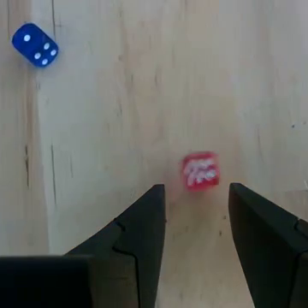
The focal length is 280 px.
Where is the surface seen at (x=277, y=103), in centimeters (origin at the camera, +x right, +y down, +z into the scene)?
(5.5, -2.2, 12.1)

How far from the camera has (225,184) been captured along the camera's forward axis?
12.1 centimetres

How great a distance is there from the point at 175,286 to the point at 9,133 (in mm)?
104

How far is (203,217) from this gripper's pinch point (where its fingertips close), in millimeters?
16

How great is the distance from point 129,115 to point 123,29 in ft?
0.139

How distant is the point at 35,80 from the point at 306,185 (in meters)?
0.135

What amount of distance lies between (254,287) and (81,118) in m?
0.101

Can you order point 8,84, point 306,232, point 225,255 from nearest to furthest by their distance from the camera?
point 306,232 → point 225,255 → point 8,84

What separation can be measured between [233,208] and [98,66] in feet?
0.297

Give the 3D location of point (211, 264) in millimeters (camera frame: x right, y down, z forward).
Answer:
(25, 47, 118)

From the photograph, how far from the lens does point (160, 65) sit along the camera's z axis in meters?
0.131

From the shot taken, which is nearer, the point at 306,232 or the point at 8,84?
the point at 306,232

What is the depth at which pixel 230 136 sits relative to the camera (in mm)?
123

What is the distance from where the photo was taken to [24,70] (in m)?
0.142

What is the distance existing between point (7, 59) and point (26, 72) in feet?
0.041

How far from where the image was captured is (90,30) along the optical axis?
0.139 meters

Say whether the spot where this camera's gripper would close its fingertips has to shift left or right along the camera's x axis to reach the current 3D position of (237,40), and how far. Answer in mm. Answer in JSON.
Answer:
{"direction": "right", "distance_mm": 19}

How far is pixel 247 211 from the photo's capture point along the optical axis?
0.271 ft

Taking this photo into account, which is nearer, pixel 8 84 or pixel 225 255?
pixel 225 255

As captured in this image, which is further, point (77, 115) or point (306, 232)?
point (77, 115)

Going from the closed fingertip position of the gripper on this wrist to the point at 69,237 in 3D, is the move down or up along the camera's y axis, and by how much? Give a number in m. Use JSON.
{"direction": "down", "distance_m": 0.019}

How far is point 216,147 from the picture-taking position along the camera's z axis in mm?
123

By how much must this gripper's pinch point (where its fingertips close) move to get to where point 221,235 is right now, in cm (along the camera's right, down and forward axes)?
(1.0, 1.7, 1.1)

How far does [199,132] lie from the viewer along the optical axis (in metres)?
0.125

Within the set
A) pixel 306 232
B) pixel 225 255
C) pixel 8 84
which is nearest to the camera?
pixel 306 232

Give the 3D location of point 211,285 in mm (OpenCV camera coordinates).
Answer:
(24, 56, 117)

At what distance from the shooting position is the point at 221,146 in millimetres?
123
